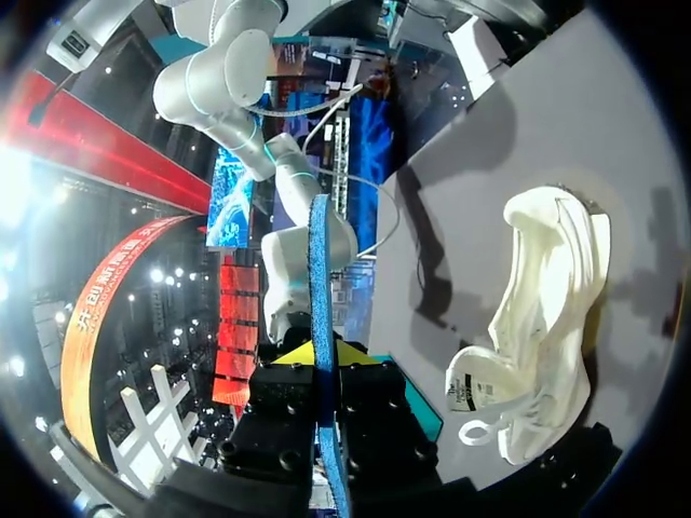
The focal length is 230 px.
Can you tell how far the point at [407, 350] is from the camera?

~569 mm.

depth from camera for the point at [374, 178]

~2365 mm.

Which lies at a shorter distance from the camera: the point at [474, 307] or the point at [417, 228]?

The point at [474, 307].

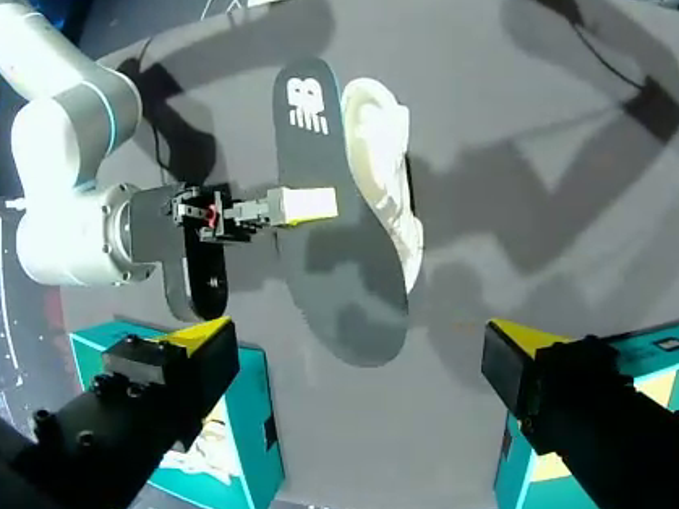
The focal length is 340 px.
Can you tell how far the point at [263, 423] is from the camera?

~512 mm.

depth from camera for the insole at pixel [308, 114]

~266 mm.

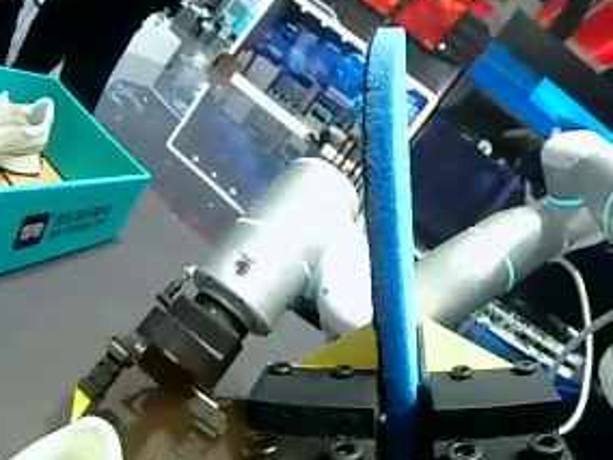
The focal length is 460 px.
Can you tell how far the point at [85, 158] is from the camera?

~771 mm.

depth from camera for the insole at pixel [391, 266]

~87 mm.

